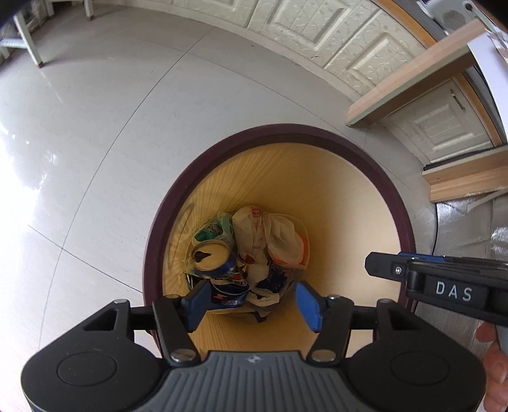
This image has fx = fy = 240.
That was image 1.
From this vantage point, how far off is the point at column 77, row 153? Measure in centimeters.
54.4 centimetres.
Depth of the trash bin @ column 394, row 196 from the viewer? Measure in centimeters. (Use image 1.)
Maybe 20.1 centimetres.
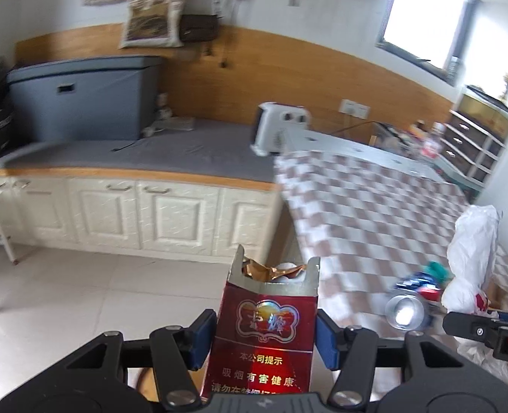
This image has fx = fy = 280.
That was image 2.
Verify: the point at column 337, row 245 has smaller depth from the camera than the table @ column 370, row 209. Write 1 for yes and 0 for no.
1
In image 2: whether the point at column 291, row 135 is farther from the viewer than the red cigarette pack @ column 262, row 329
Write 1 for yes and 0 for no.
1
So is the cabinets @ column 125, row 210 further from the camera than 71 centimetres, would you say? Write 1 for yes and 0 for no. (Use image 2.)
1
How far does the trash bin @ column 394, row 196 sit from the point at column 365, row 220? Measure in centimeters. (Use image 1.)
It's about 4.8 centimetres.
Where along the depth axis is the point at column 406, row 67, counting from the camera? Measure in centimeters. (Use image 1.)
About 50.6 centimetres.
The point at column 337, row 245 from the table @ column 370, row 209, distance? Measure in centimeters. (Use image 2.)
The distance is about 19.1 centimetres.
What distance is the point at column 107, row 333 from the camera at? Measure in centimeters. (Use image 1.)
6.5 centimetres or so.
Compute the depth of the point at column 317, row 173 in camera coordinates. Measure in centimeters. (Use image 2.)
67.1 centimetres or so.
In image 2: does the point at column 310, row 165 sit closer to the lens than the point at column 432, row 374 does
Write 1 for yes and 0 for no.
0
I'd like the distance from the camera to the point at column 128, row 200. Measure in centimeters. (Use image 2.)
That's 110.3 centimetres.
